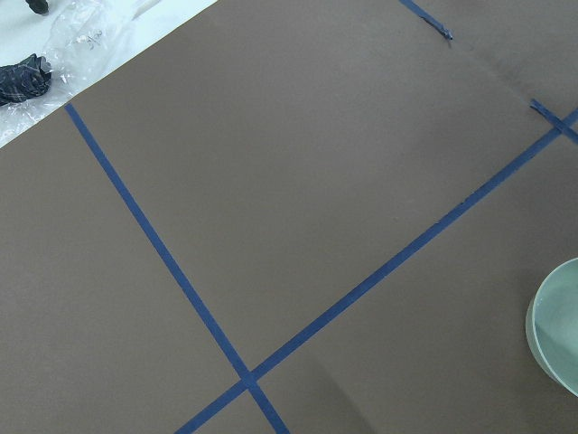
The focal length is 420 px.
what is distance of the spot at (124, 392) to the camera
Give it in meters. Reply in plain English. The spot at (124, 392) has a depth from the camera of 0.392 meters.
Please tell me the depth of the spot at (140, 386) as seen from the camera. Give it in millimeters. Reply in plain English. Along the camera's viewing axis, the spot at (140, 386) is 393 millimeters out.
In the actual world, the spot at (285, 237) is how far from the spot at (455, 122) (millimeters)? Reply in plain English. The estimated distance from the spot at (455, 122) to the spot at (285, 237) is 216 millimeters.
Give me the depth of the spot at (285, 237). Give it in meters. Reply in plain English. Seen from the camera, the spot at (285, 237) lies at a depth of 0.424 meters.
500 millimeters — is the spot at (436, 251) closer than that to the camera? Yes
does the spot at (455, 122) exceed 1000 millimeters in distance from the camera No
